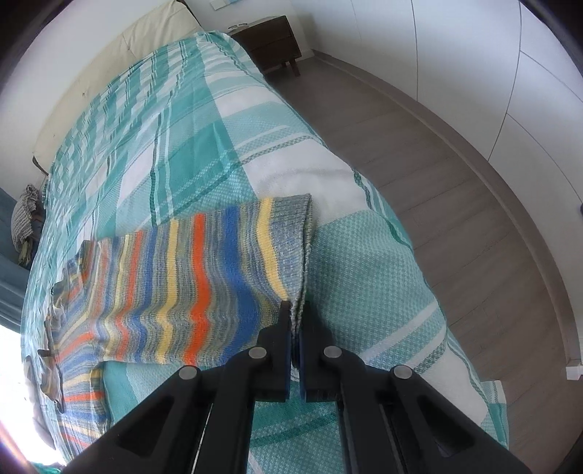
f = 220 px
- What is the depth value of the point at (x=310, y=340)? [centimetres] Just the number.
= 8.8
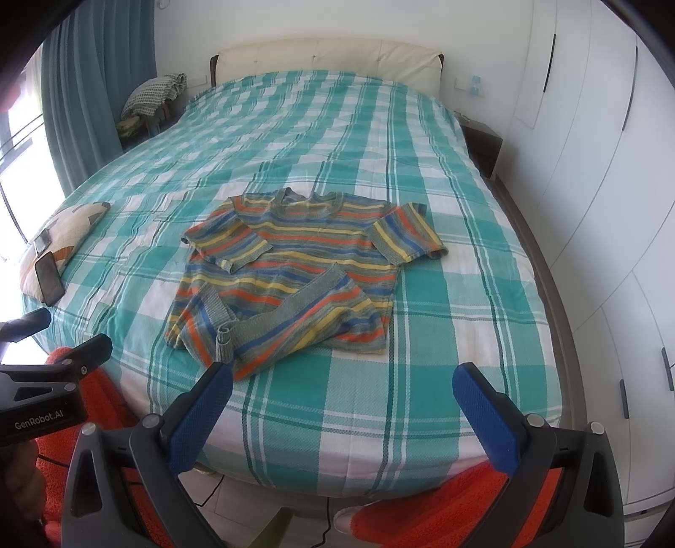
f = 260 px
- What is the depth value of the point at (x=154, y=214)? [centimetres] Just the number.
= 52.9
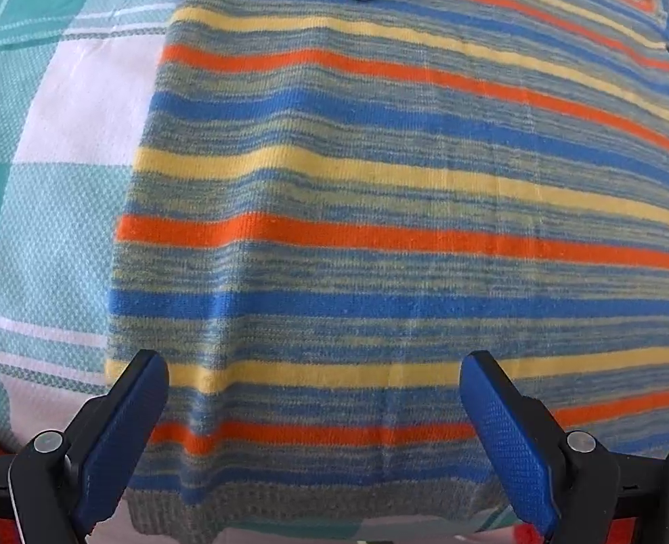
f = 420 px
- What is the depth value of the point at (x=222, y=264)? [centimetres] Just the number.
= 14.7
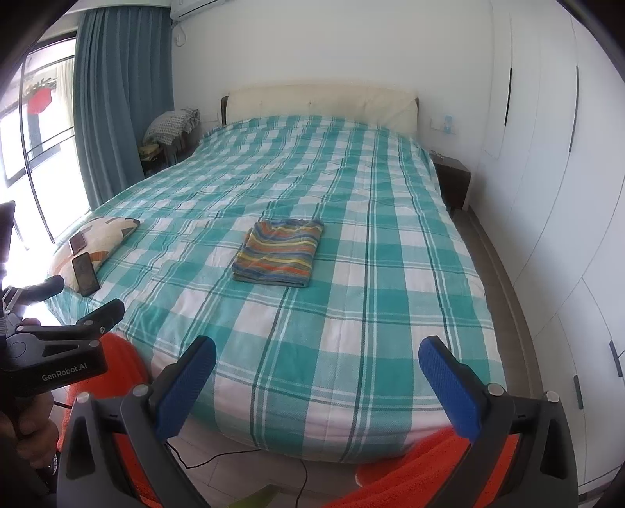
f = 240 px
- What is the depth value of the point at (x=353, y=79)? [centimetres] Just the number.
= 153.0
